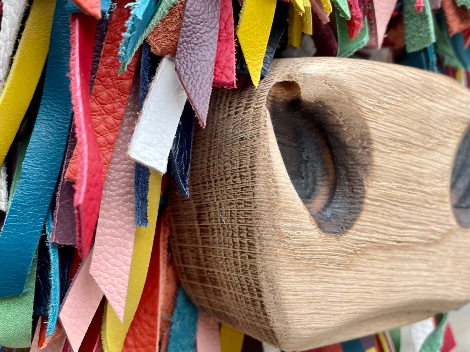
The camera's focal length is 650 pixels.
The textured pebbled leather located at (x=116, y=217) is approximately 0.5 inches in width.
The 3D distance between the purple leather strip located at (x=200, y=39) and the textured pebbled leather located at (x=116, y=217) comes to 3.0 inches.
